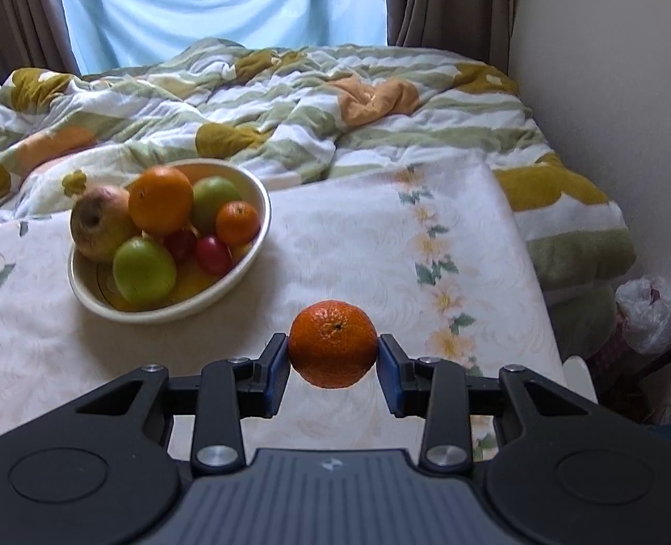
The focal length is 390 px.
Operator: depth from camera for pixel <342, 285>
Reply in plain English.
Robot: Maybe 31.3 centimeters.
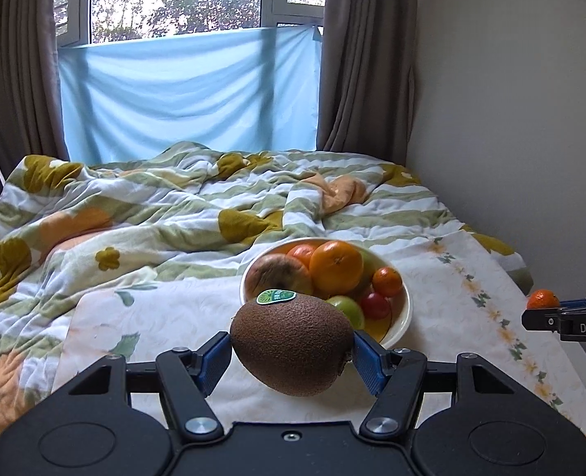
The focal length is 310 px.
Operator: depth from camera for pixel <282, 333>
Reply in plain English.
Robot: Maybe 12.1 centimeters.
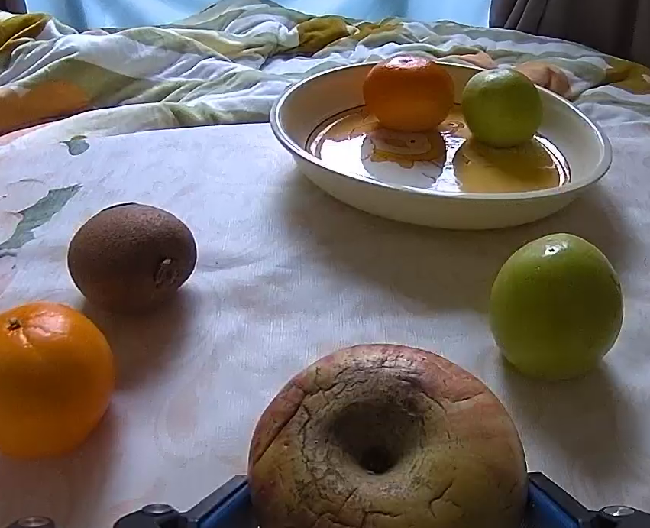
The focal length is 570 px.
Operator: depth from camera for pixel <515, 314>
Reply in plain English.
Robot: Maybe 19.4 centimeters.
